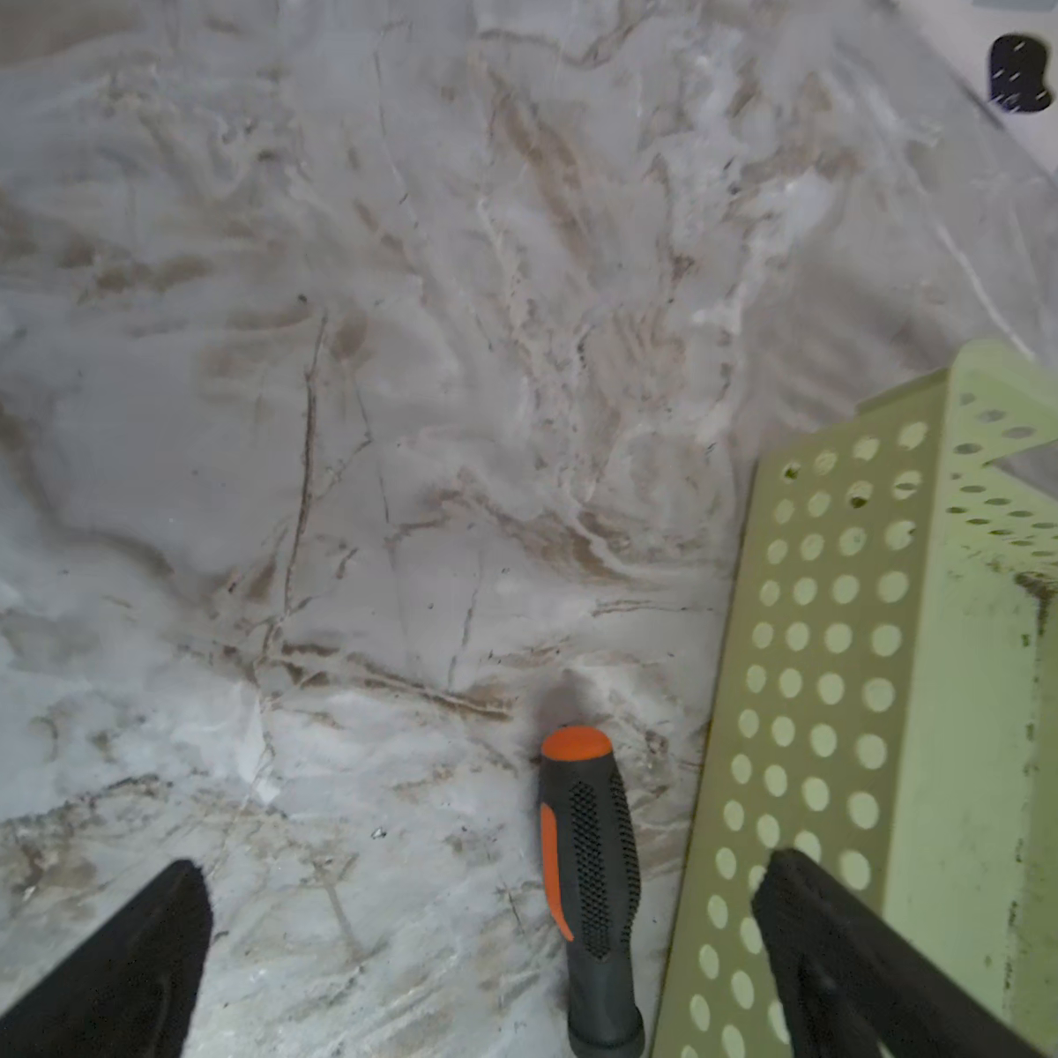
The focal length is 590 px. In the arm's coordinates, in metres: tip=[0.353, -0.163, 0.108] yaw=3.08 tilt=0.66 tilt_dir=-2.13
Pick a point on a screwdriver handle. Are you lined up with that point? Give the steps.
Screwdriver handle: pixel (591, 865)
Going straight down, the gripper lands at: (366, 760)
Error right in the image ≈ 0.063 m
Error up in the image ≈ -0.027 m
Image right, in the arm's axes = (cos(yaw), sin(yaw)) = (cos(3.08), sin(3.08)) = (-0.998, 0.062)
Image up, in the arm's axes = (-sin(yaw), cos(yaw)) = (-0.062, -0.998)
Move = error right × image right + error up × image up = 0.063 × (-0.998, 0.062) + (-0.027) × (-0.062, -0.998) = (-0.061, 0.031) m
Goal = tip + move = (0.353, -0.163) + (-0.061, 0.031) = (0.292, -0.132) m
Length of the move = √((-0.061)² + 0.031²) = 0.068 m
Lined up (within 0.02 m)? 0.068 ≥ 0.02, so no
